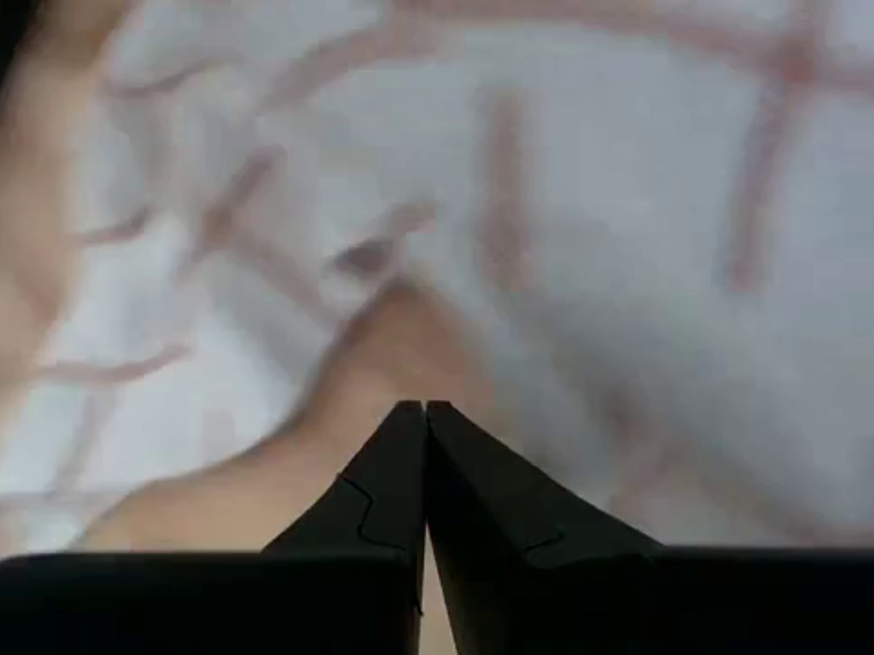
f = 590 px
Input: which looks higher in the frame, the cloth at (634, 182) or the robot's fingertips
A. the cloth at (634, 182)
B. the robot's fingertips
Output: A
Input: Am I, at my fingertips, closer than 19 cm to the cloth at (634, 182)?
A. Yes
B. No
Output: A
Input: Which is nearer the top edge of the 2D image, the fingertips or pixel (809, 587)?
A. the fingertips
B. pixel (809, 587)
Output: A
